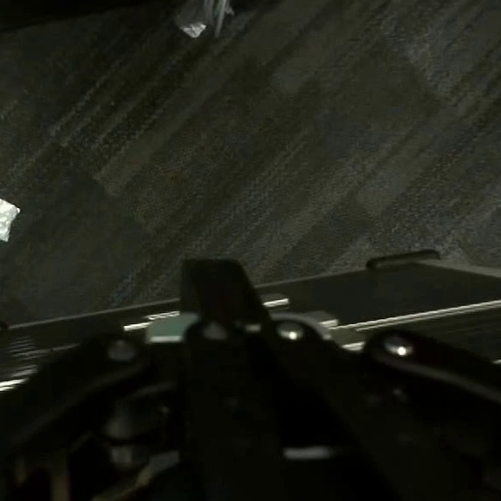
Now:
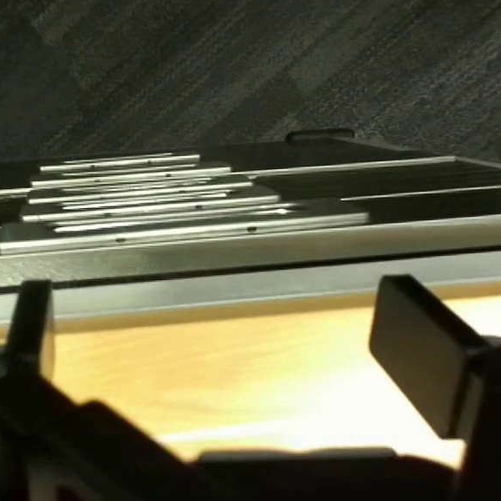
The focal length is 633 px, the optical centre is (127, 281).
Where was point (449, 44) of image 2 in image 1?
out of view
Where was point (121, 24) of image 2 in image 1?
[182, 168]
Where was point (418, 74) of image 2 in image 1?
[489, 185]
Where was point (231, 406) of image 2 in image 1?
out of view
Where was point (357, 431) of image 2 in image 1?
out of view
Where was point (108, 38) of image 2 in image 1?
[170, 183]
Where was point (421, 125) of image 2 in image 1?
out of view
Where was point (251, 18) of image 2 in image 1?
[310, 149]
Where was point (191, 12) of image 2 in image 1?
[249, 150]
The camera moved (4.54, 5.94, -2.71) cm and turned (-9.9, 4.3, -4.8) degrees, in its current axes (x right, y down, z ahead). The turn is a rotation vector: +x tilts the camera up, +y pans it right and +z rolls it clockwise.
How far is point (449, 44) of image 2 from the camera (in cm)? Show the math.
Same point in image 1: out of view, so can't triangulate
Estimated depth ~ 107.0 cm
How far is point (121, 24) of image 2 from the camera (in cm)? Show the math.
Same point in image 1: (182, 168)
Lens distortion: small
Without the rotation = (182, 168) rotated by (9.9, -4.3, 4.8) degrees = (150, 55)
Shift in y = 55 - 24 = 31 px
Pixels from centre = 55 - 281 = -226 px
Depth = (focal length * move down - pixels from centre * move ahead) / shift = (633 * 5.94 - (-226) * (-2.71)) / 31 = (3760.02 - 612.46) / 31 = 3147.56 / 31 = 101.5 cm
